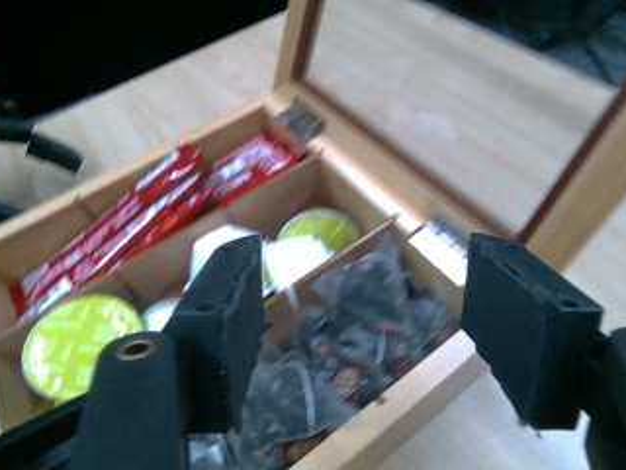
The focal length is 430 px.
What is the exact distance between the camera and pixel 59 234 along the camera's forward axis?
27.5cm

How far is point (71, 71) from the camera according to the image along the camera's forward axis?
4.539 ft

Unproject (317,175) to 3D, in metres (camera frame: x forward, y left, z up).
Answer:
(0.275, -0.003, 0.039)

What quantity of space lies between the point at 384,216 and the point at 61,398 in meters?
0.181

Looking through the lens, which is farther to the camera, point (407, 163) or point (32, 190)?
point (32, 190)

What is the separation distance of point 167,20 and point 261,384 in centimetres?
153.8

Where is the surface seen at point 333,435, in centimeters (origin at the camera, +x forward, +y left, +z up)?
(16.9, -0.8, -8.0)

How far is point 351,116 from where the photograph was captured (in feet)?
0.866

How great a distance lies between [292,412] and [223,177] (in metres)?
0.163

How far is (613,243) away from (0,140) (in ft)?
1.530

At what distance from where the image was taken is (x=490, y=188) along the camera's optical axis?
0.201m

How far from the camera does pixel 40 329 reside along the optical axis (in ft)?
0.698

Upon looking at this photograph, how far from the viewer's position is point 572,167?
16.6cm

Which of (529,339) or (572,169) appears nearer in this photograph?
(529,339)

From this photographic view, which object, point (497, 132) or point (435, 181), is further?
point (435, 181)

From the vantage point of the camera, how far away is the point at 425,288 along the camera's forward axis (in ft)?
0.750

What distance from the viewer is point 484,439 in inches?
8.92
